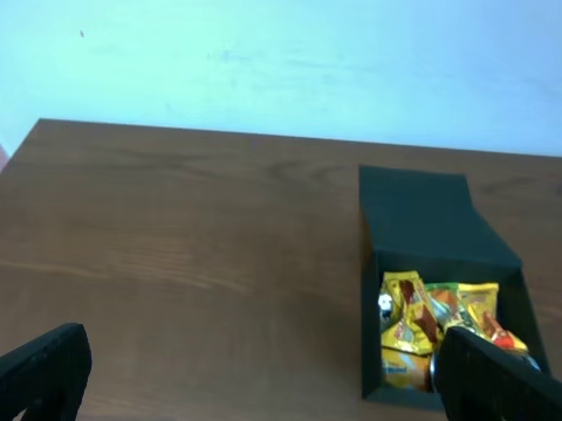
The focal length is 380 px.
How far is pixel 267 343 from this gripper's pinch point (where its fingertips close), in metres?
0.457

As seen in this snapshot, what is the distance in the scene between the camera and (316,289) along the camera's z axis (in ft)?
1.900

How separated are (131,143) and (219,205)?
0.816 feet

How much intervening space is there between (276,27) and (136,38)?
0.840 ft

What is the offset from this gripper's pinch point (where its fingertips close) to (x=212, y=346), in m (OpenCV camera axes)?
(-0.089, 0.154, 0.424)

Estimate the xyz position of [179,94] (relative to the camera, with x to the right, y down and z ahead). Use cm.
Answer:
(-20.4, -23.4, 75.3)

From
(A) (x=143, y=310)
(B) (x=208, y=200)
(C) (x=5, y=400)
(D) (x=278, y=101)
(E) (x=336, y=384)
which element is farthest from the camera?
(D) (x=278, y=101)

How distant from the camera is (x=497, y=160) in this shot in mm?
760

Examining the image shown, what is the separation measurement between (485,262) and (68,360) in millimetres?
552

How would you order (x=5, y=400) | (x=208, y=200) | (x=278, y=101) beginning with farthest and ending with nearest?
(x=278, y=101), (x=208, y=200), (x=5, y=400)

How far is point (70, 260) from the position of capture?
23.21 inches

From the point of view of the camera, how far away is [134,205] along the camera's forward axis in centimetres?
66.1

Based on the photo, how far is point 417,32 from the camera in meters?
0.626

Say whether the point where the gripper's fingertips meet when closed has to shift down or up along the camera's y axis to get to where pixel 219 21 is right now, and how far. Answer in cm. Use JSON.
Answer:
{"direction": "up", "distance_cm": 35.5}

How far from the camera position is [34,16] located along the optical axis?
0.657m

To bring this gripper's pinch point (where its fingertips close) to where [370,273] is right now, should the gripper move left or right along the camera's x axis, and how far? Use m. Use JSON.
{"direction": "right", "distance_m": 0.130}

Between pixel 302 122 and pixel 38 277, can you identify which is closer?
pixel 38 277

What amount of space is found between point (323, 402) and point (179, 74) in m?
0.611

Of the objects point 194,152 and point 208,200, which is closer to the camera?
point 208,200

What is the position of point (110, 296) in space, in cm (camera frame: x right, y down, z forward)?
(-25.6, 12.9, 55.6)

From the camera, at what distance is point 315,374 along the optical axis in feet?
1.654

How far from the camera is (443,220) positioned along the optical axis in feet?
2.051

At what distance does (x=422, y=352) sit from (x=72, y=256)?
1.769ft

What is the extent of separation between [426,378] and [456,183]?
37.8cm

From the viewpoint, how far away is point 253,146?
76.1 cm

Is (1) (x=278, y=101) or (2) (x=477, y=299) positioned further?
(1) (x=278, y=101)

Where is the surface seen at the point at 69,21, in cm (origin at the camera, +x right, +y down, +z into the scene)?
(-37.9, -33.9, 65.6)
